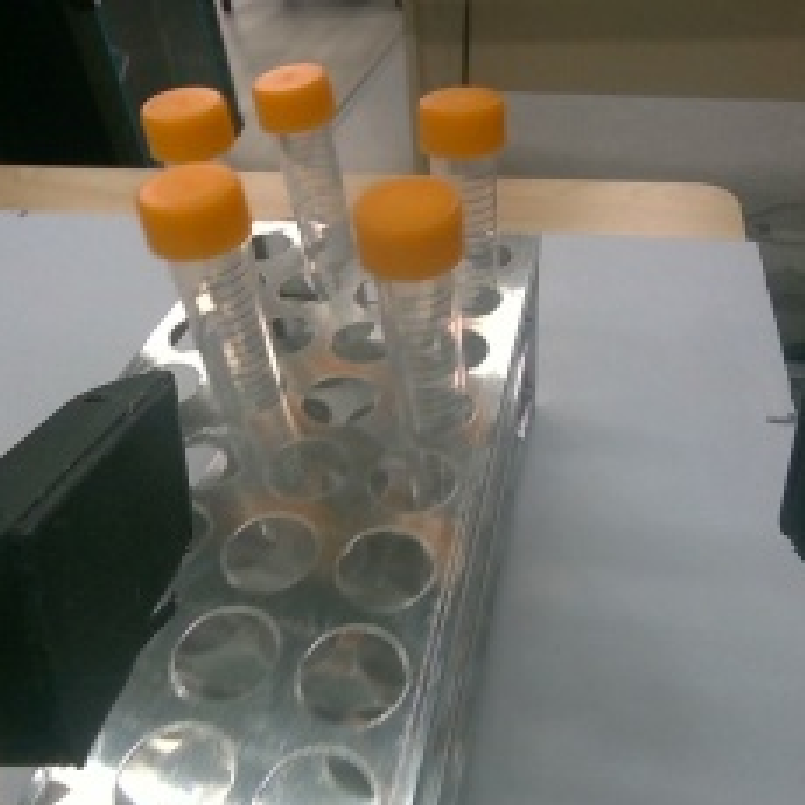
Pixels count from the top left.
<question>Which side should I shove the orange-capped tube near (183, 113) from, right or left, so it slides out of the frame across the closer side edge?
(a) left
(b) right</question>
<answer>(b)</answer>
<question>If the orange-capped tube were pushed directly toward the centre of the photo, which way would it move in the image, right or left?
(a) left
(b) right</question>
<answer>(b)</answer>
